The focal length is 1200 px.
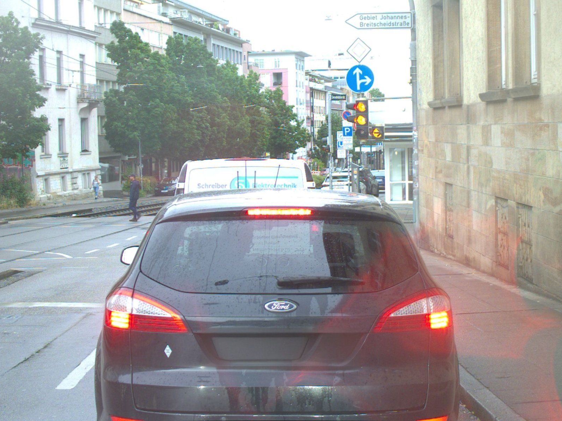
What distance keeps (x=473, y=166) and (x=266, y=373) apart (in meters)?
14.5

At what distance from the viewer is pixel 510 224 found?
16.7 meters

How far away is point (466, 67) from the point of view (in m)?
20.4

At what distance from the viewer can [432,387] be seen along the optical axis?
17.5 ft

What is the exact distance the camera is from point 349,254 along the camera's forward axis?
5.26m

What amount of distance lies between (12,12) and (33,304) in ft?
195

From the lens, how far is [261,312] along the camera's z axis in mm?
5336

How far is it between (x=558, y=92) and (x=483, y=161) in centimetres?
484

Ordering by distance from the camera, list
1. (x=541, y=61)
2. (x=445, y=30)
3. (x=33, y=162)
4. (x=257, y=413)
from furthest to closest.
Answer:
(x=33, y=162)
(x=445, y=30)
(x=541, y=61)
(x=257, y=413)

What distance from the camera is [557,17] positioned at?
13526 mm

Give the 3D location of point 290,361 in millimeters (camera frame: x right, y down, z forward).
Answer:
(42, 651, 5214)

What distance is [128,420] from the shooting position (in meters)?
5.34

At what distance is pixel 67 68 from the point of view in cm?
7593

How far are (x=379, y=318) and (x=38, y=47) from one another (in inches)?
2439

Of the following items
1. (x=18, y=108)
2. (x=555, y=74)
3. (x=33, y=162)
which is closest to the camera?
(x=555, y=74)

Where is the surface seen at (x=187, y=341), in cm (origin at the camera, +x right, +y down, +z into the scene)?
(-41, 57, 526)

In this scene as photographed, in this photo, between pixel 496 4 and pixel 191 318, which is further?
pixel 496 4

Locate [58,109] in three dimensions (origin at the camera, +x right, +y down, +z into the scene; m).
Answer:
(-13.74, -6.19, 74.34)

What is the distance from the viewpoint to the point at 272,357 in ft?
17.2

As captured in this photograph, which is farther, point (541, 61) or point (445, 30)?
point (445, 30)

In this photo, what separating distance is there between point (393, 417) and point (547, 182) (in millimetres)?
9453

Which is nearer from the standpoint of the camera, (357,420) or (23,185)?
(357,420)

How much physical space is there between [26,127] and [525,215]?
5297cm
